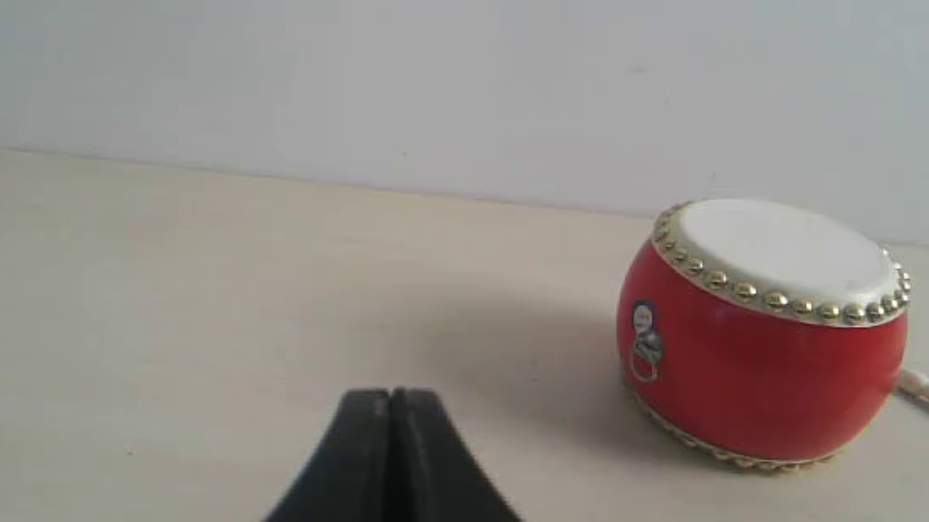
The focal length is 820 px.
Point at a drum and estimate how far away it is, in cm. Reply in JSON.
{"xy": [763, 336], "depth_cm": 39.1}
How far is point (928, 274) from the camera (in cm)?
66.2
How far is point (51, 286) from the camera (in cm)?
53.7
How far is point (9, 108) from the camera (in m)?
0.712
